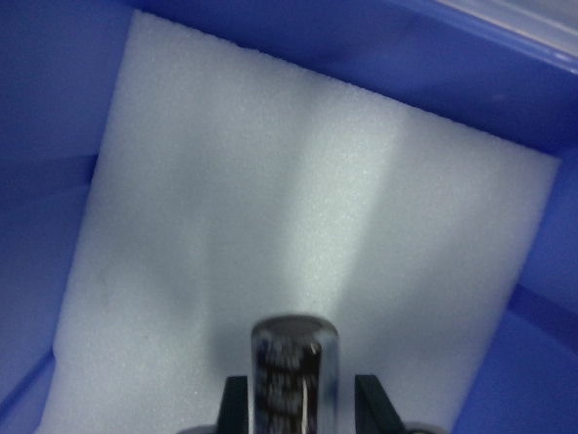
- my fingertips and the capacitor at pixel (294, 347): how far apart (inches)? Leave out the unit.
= 0.9
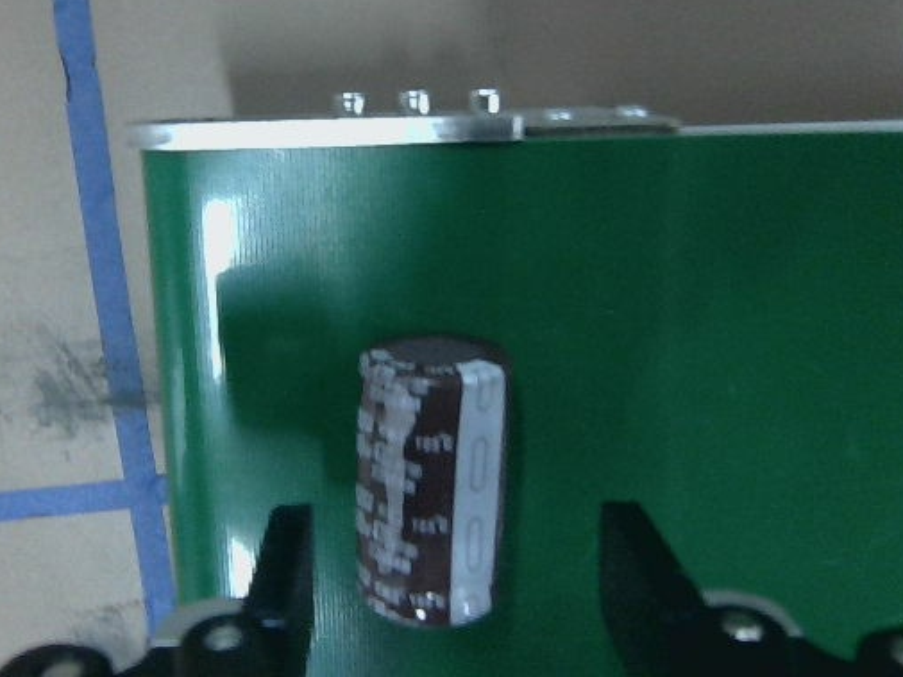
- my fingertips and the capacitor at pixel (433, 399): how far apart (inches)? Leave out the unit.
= 1.1
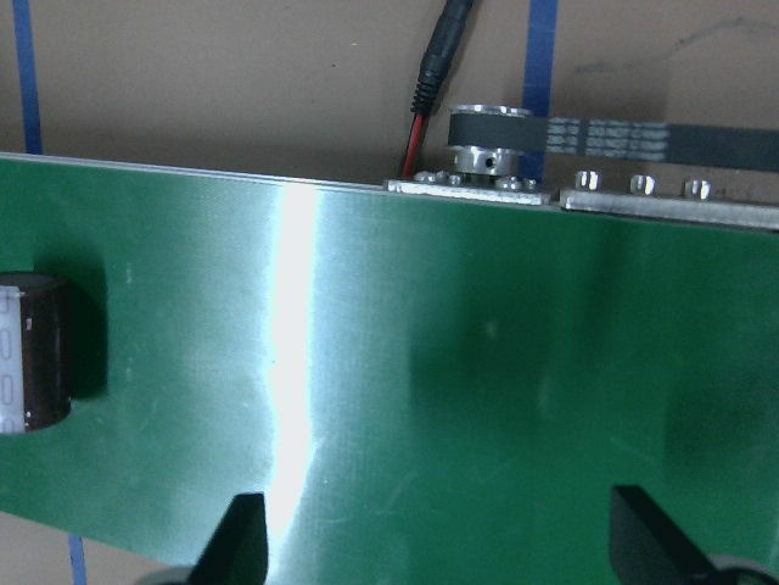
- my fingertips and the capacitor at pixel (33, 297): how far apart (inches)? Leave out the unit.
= 5.8
